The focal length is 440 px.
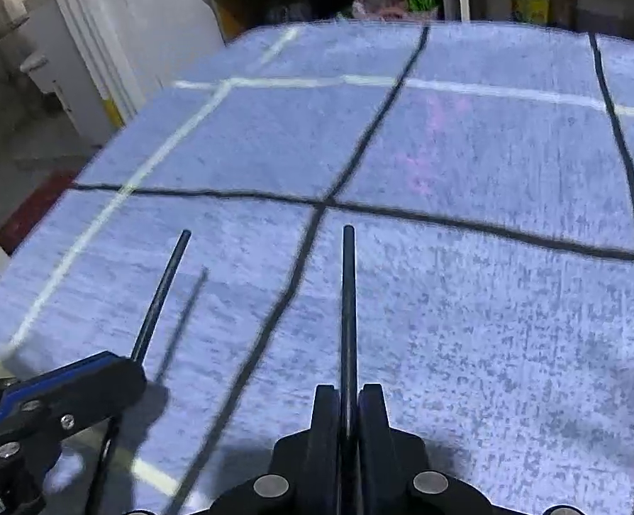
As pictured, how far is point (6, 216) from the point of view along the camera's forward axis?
183.4cm

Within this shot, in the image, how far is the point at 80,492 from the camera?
0.494 ft

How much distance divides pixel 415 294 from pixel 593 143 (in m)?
0.160

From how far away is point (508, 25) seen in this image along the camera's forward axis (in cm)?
35.5

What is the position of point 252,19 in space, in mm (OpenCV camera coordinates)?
(-215, -771, 1254)

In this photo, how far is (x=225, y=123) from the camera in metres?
0.327

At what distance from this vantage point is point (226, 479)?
14.6 cm

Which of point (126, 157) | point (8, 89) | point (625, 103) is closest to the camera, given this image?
point (625, 103)

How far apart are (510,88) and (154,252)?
0.878 ft

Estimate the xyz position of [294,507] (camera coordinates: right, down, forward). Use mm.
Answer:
(-5, 45, 70)

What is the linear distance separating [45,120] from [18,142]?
264mm

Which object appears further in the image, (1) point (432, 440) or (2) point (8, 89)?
(2) point (8, 89)

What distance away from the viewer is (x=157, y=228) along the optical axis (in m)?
0.254

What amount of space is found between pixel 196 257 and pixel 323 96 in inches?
6.63

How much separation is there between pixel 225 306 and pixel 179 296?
0.094 ft

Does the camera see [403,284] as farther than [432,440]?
Yes

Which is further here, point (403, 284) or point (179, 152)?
point (179, 152)

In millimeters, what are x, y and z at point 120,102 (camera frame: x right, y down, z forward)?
(-584, -466, 1147)

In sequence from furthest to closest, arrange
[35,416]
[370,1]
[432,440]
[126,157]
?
[370,1], [126,157], [432,440], [35,416]

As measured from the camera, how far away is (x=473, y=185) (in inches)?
8.62

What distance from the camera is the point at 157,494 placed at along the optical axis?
0.146 meters

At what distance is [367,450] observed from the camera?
0.085m

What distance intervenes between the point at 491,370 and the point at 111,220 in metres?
0.248
